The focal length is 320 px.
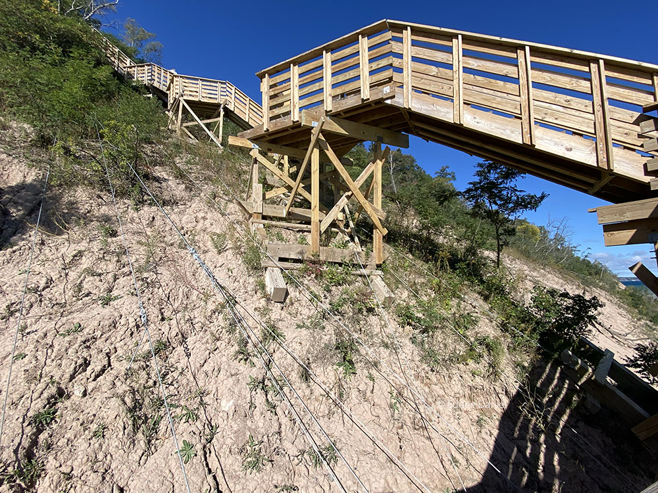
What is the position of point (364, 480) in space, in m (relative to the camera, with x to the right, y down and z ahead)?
(0.39, 2.56, 3.47)

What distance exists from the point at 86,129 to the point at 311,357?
7.51 m

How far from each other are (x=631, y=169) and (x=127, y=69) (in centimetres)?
2412

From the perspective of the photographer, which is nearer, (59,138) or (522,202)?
(59,138)

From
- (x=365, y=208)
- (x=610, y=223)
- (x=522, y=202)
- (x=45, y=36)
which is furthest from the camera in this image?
(x=45, y=36)

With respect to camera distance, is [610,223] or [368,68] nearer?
[610,223]

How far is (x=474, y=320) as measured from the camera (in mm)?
5980

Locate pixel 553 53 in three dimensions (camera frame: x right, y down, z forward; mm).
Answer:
(3324, -2857, 4695)

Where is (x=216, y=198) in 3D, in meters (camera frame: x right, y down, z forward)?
(-2.87, -1.23, 8.09)

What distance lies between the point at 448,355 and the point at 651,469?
9.19ft

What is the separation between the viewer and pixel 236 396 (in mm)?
3830

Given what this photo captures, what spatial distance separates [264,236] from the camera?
7328 millimetres

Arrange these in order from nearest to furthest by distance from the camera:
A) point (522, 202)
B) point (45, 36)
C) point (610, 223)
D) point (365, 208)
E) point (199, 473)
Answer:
point (199, 473), point (610, 223), point (365, 208), point (522, 202), point (45, 36)

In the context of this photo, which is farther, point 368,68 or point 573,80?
point 368,68

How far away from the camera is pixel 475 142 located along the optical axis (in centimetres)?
571

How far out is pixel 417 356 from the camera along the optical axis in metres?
5.04

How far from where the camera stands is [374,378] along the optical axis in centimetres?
450

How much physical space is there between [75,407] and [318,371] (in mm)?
2695

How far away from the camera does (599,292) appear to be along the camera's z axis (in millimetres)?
13797

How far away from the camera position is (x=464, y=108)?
5.21 metres

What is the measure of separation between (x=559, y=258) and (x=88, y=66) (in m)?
23.3

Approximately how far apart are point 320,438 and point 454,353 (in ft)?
8.69

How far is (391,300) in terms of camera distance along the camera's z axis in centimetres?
596
